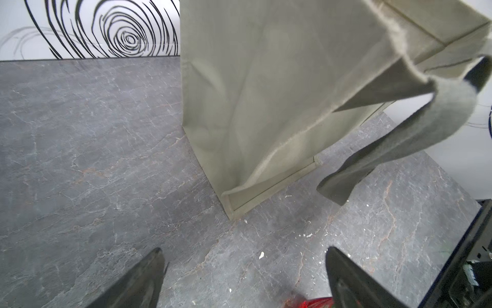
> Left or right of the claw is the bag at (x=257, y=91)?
Right, that's it.
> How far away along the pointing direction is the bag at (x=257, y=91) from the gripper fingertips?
Estimated 9.1 centimetres.
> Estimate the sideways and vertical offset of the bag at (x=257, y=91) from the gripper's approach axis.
Go 1.1 centimetres right and 6.7 centimetres up.
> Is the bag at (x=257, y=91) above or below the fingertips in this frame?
The bag at (x=257, y=91) appears above the fingertips in the frame.
